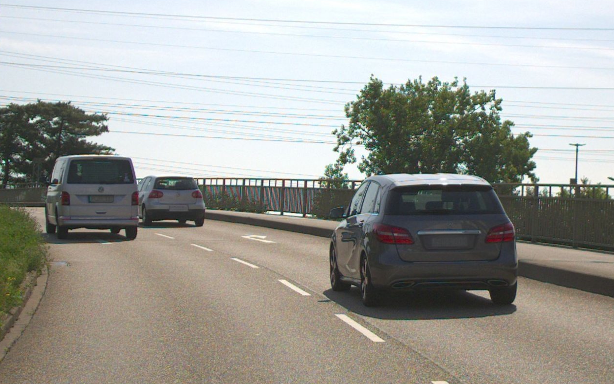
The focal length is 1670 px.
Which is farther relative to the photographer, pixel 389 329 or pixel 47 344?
pixel 389 329

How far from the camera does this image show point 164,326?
57.2 ft

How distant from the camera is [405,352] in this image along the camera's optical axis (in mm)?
14735

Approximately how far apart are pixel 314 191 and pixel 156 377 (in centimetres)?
4142

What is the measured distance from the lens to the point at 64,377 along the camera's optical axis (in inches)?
520

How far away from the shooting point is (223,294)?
22.0 meters

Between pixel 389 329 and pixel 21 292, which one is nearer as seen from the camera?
pixel 389 329

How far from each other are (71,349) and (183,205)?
3127 cm

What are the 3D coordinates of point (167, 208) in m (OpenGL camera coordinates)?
(-3.88, -0.47, -46.64)

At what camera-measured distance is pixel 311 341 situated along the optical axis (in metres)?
15.8

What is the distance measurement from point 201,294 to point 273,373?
8.60 metres

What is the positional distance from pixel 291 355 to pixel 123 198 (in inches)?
911

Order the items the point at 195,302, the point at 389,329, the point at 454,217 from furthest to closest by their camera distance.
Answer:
the point at 195,302
the point at 454,217
the point at 389,329

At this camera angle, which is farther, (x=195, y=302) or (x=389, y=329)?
(x=195, y=302)

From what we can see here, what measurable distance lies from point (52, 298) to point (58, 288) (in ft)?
5.61

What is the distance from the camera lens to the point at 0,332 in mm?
15412

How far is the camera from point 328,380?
1277 cm

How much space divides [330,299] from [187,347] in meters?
5.92

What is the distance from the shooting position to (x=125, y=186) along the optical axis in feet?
123

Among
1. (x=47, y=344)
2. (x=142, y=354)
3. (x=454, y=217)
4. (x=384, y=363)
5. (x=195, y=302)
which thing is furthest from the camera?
(x=195, y=302)

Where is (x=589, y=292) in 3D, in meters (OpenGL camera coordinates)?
(3.70, -1.31, -21.80)

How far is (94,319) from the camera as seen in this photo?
59.5 ft

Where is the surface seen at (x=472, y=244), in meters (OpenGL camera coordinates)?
(1.81, -0.57, -18.24)
